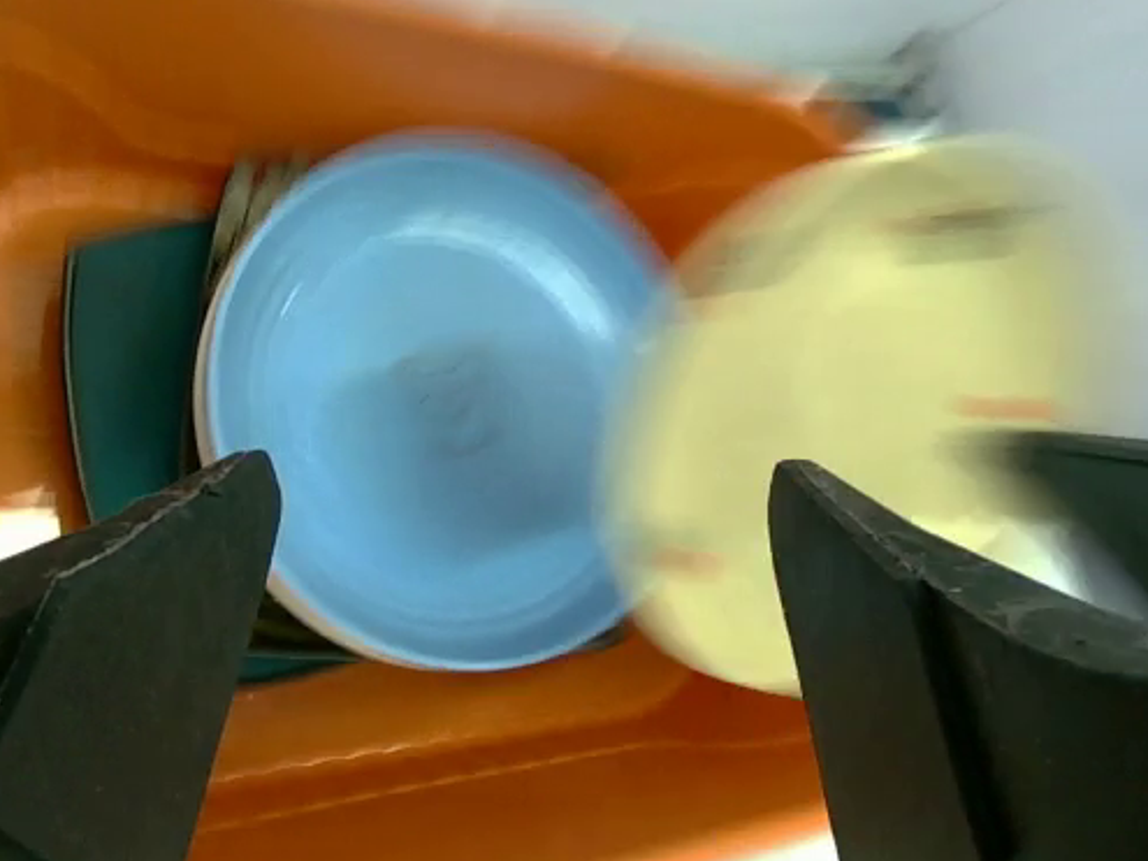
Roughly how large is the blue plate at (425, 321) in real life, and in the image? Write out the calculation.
True span: about 18.6 cm
Edge pixels: (395, 661), (455, 137)
Span in pixels = sqrt((455 - 395)^2 + (661 - 137)^2) = 527 px
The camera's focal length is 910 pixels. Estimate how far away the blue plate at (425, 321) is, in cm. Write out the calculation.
Depth = focal length * true span / span in pixels = 910 * 18.6 / 527 = 32.1 cm
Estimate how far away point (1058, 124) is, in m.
0.668
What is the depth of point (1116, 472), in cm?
25.3
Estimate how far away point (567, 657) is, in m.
0.415
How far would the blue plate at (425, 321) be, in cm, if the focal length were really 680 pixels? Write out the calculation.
Depth = focal length * true span / span in pixels = 680 * 18.6 / 527 = 24.0 cm
